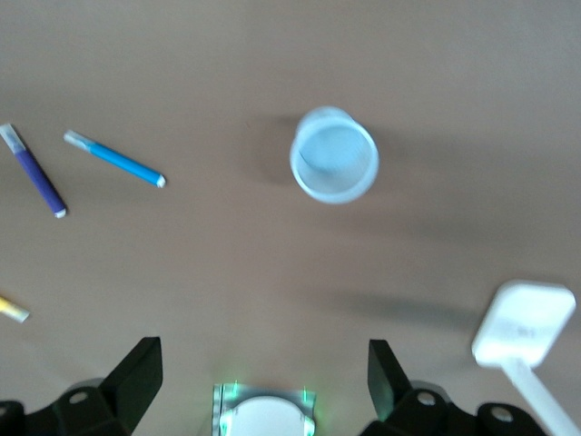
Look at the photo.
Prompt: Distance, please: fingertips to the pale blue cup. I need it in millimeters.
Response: It's 335 mm.

